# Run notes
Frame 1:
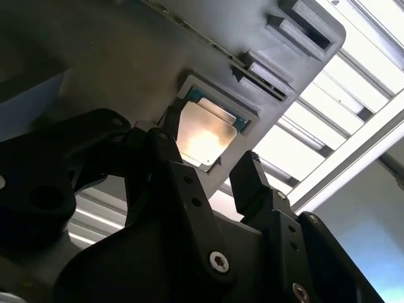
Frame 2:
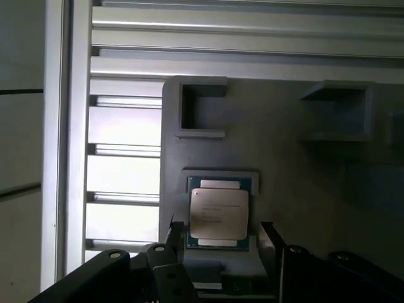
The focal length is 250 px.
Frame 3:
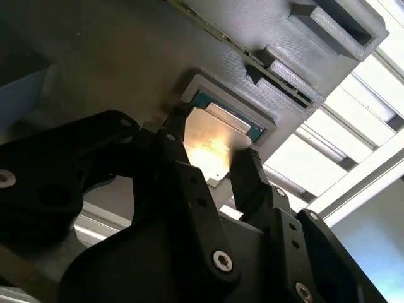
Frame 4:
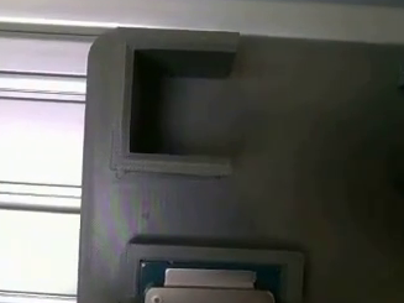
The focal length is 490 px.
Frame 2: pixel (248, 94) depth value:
19.5 centimeters.
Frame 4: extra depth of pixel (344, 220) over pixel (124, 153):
4.1 centimeters.
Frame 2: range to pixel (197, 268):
19.4 centimeters.
